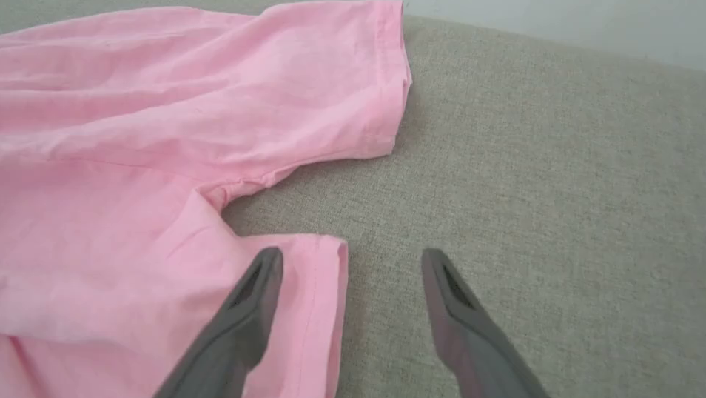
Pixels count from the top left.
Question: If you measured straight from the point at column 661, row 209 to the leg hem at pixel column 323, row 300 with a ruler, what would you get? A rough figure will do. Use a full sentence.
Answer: distance from the point at column 661, row 209 to the leg hem at pixel column 323, row 300 is roughly 19 cm

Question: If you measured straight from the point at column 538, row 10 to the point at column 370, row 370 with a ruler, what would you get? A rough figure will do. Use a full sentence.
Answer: distance from the point at column 538, row 10 to the point at column 370, row 370 is roughly 46 cm

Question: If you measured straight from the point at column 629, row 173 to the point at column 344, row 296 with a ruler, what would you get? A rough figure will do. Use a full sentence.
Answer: distance from the point at column 629, row 173 to the point at column 344, row 296 is roughly 18 cm

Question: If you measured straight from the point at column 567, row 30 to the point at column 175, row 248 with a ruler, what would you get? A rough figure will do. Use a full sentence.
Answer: distance from the point at column 567, row 30 to the point at column 175, row 248 is roughly 49 cm

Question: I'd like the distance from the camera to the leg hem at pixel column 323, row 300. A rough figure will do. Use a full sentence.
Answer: The camera is separated from the leg hem at pixel column 323, row 300 by 16 cm.

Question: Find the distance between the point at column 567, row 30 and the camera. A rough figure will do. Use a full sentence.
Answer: The camera sees the point at column 567, row 30 at a depth of 45 cm.

